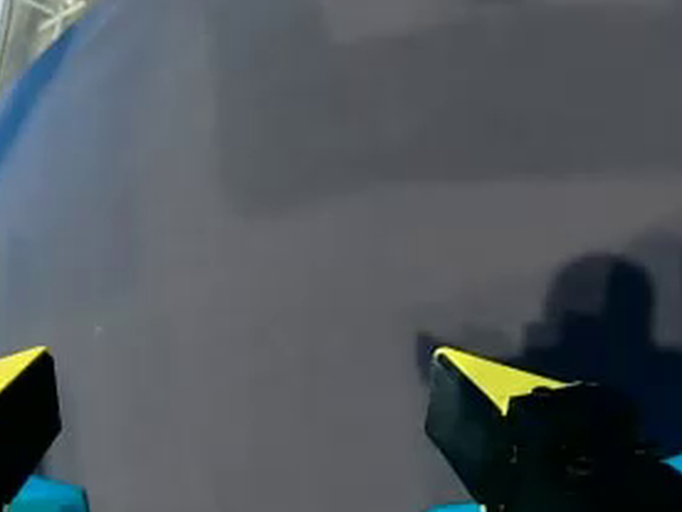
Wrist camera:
In this image, the depth of point column 534, row 238 is roughly 319 millimetres.
In this image, the depth of point column 552, row 206 is roughly 315 millimetres.
The range from the camera to point column 265, row 186 is 429 millimetres.
The depth of point column 406, row 476 is 346 millimetres.
